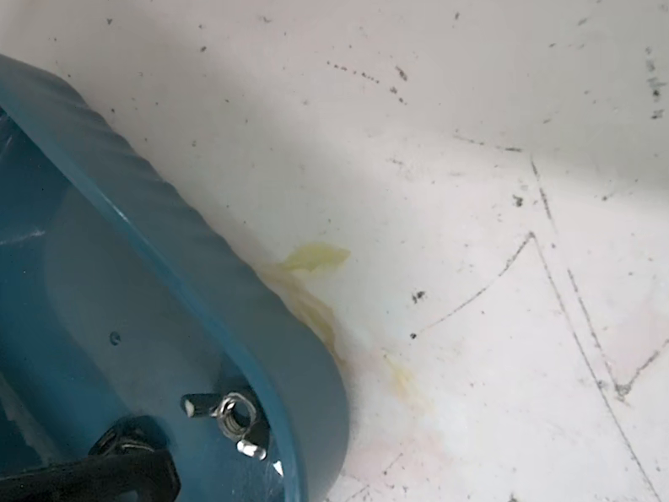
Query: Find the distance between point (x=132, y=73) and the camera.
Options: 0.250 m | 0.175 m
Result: 0.250 m
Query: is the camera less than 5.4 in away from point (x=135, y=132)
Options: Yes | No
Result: No
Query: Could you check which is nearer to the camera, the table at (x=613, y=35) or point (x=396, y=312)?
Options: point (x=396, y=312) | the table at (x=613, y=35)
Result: the table at (x=613, y=35)
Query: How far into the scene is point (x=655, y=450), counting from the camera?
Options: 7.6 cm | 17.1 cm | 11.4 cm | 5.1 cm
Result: 17.1 cm
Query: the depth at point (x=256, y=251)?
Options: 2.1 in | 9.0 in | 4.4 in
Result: 9.0 in
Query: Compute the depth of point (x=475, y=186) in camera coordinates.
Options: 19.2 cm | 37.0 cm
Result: 19.2 cm
